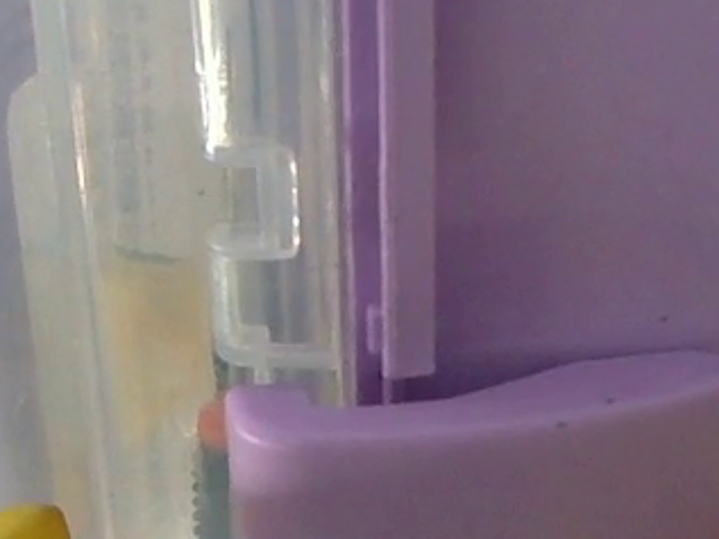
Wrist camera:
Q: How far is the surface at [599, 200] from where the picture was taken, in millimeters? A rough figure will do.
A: 81 millimeters
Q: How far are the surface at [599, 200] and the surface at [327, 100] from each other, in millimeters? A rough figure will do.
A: 27 millimeters
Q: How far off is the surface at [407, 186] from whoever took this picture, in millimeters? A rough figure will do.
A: 76 millimeters
